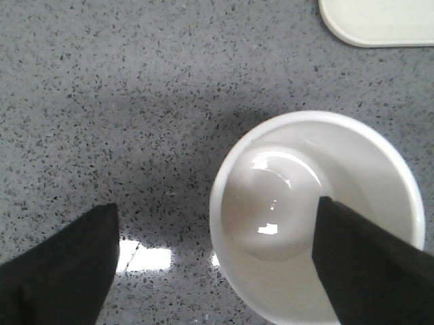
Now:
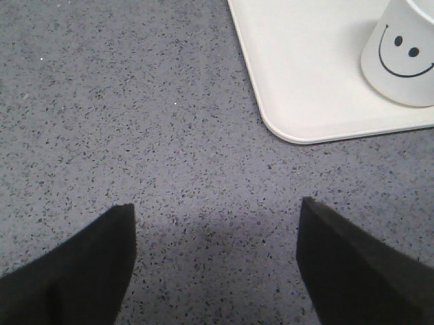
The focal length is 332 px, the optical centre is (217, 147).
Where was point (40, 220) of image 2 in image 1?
[71, 96]
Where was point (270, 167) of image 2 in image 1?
[316, 69]
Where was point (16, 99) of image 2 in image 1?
out of view
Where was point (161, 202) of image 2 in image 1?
[195, 94]
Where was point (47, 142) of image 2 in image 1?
[72, 7]
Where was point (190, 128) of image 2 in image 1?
[233, 10]
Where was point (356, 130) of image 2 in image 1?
[422, 37]
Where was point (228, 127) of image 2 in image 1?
[277, 15]
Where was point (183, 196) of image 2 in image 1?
[219, 90]
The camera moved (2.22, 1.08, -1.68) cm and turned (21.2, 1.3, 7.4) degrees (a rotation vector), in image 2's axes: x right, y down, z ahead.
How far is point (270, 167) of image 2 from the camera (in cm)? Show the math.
Same point in image 1: (316, 69)
Lens distortion: small
Corrected for the turn = (316, 69) rotated by (-21.2, -1.3, -7.4) degrees = (303, 182)
Disparity in x = 303 − 270 = 33 px
Pixels from centre = 303 − 217 = 86 px
Depth = (focal length × move right − pixels from centre × move ahead) / disparity = (332 × 2.22 − 86 × (-1.68)) / 33 = (737.04 − (-144.48)) / 33 = 881.52 / 33 = 26.7 cm
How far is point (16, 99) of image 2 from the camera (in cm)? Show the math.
Same point in image 1: out of view, so can't triangulate
Depth by eye ≈ 29.0 cm
